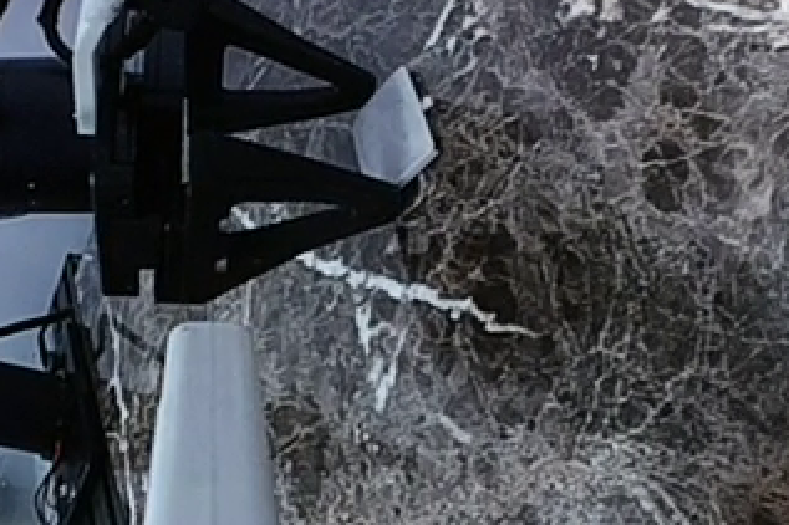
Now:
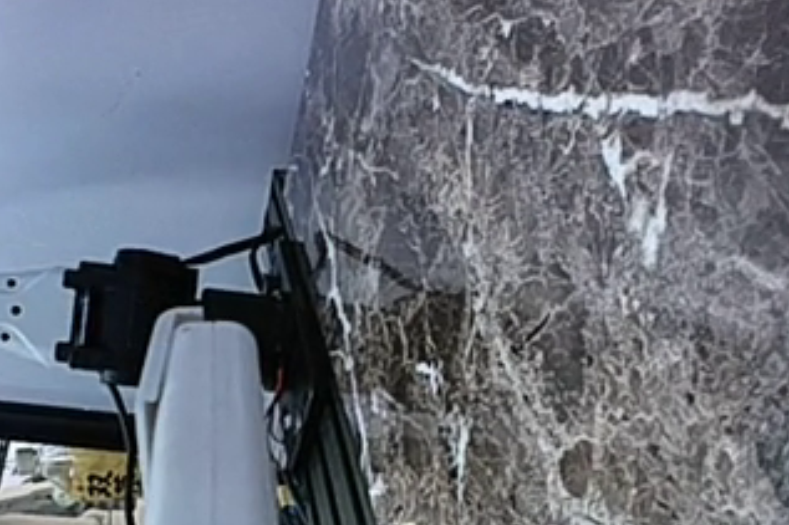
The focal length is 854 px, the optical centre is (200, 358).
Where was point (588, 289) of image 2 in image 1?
[332, 420]
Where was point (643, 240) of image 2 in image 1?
[377, 389]
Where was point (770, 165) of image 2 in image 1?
[472, 354]
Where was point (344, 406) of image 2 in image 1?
[116, 483]
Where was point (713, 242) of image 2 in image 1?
[426, 401]
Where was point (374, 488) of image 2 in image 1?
out of view
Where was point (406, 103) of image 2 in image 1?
hidden
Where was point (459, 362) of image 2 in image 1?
hidden
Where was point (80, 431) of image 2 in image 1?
out of view
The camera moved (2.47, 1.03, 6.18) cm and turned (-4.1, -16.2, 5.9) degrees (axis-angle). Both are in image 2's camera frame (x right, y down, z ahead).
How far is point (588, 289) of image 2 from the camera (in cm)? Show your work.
Match in image 1: (332, 420)
Lens distortion: too large to triangulate
Depth by eye: about 21.4 cm
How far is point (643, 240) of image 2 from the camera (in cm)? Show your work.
Match in image 1: (377, 389)
Lens distortion: too large to triangulate
Depth by eye: about 18.9 cm
